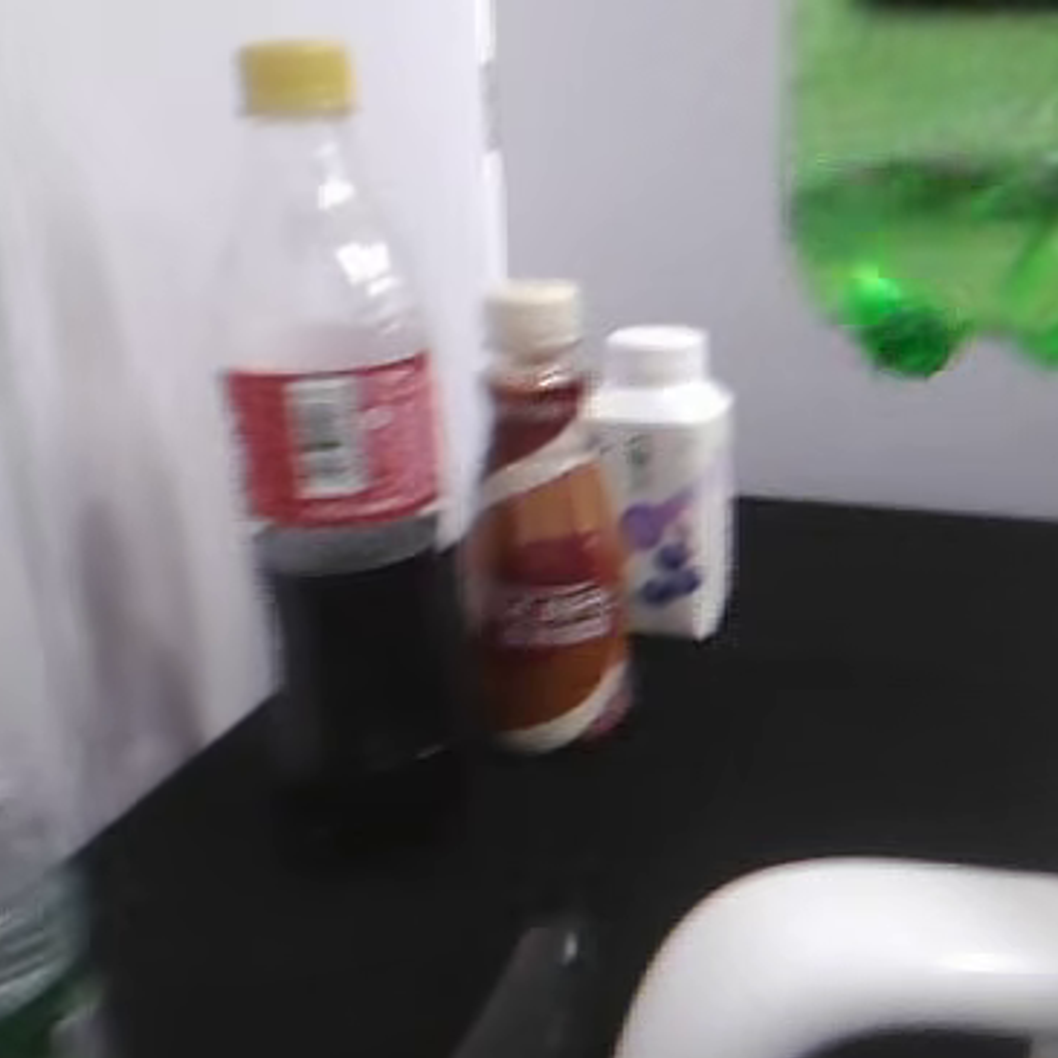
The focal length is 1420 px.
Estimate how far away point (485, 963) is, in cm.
35.5
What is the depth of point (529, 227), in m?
0.688
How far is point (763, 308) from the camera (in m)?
0.669
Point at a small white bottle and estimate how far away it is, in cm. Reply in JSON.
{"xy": [662, 523], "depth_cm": 53.3}
